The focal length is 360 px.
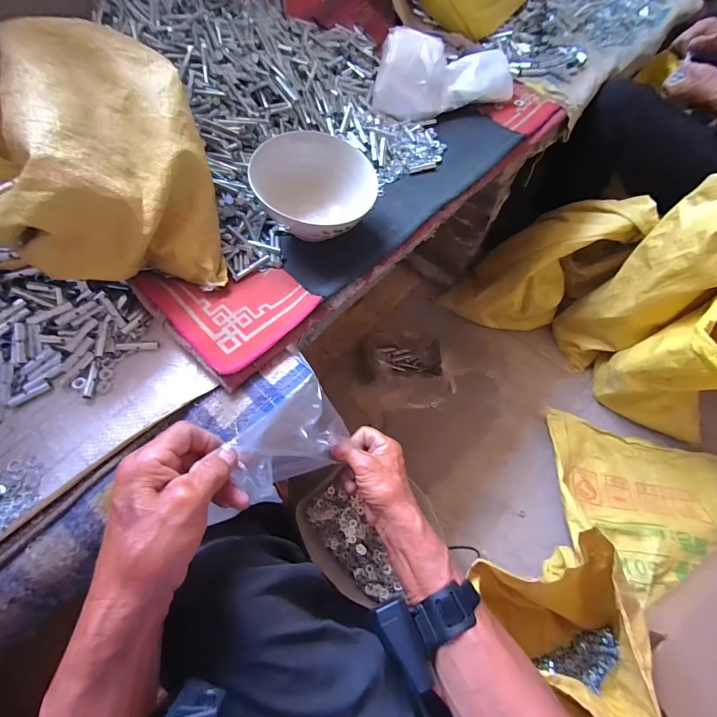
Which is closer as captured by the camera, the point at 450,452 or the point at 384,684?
the point at 384,684

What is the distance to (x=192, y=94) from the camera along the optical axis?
469 mm

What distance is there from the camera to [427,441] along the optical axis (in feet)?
2.75

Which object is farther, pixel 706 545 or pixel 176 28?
pixel 706 545

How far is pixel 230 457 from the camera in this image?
28.6cm

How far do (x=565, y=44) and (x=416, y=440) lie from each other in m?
0.93

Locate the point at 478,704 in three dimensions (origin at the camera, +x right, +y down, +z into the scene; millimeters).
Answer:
(99, 285, 293)

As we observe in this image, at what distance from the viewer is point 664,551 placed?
28.81 inches

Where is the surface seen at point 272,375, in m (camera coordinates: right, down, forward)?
(-0.095, 0.019, 0.394)

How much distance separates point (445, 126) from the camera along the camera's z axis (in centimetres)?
61.8

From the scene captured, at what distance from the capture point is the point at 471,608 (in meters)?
0.33

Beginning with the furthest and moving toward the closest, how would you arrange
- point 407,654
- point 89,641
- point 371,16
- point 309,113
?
point 371,16 > point 309,113 > point 407,654 > point 89,641

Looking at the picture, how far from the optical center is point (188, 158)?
0.38m

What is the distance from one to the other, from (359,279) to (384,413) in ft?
1.49

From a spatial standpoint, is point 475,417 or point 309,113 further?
point 475,417

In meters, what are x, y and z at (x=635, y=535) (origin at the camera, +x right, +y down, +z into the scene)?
(0.579, 0.369, 0.742)

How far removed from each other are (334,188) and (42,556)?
1.627ft

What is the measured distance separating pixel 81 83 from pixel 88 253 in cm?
17.4

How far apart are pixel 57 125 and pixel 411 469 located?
782mm

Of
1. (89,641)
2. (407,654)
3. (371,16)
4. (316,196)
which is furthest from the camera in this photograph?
(371,16)

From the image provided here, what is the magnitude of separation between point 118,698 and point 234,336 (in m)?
0.29

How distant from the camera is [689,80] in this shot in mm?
759

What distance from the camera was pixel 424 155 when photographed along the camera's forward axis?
1.874 ft
